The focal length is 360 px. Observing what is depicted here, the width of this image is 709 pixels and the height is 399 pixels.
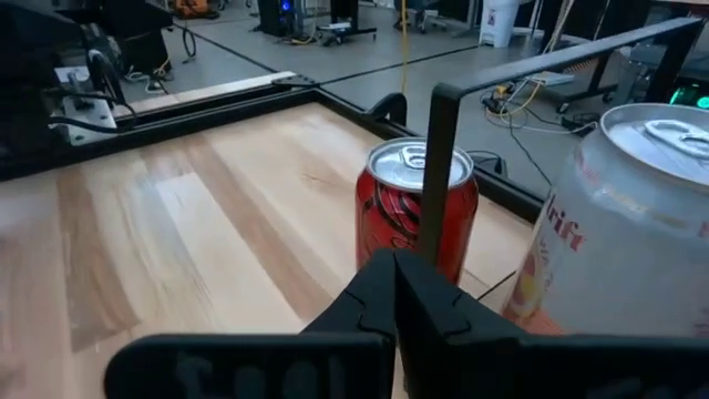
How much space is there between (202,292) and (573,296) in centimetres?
24.6

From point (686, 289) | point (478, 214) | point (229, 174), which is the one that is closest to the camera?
point (686, 289)

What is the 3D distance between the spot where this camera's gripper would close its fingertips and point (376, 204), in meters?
0.070

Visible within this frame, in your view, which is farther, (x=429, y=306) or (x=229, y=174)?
(x=229, y=174)

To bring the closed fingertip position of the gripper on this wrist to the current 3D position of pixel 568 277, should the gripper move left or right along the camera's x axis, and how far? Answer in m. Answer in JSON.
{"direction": "right", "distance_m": 0.061}

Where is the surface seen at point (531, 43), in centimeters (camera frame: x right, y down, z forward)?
(205.9, -188.6, 427.4)

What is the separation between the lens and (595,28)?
3443mm

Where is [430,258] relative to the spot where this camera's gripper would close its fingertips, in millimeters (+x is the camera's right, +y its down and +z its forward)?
(18, 5, 36)

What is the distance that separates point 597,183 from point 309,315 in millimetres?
202

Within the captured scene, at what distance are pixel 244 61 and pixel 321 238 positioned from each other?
3726 millimetres

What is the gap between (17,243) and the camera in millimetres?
314

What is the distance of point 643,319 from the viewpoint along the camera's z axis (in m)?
0.110

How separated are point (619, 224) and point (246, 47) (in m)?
4.551

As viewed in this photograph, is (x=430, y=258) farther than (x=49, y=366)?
No

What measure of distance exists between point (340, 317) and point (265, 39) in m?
4.891

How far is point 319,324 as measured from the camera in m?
0.062

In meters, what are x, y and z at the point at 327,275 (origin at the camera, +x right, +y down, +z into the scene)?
(-0.025, 0.059, 0.287)

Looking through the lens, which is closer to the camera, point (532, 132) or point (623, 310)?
point (623, 310)

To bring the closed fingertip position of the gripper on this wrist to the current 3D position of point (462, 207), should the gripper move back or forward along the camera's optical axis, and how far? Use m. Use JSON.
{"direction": "forward", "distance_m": 0.063}

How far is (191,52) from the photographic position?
3.706 meters

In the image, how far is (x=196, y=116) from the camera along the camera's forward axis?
0.496 meters

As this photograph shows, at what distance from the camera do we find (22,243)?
31.4 cm

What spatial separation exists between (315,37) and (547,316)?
457.7cm

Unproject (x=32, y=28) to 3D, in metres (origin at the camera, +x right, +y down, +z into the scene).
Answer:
(-0.204, -0.108, 0.223)

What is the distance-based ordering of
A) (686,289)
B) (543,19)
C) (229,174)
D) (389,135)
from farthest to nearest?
(543,19) > (389,135) > (229,174) > (686,289)

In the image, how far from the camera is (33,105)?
38.8 centimetres

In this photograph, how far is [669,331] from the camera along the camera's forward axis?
4.31 inches
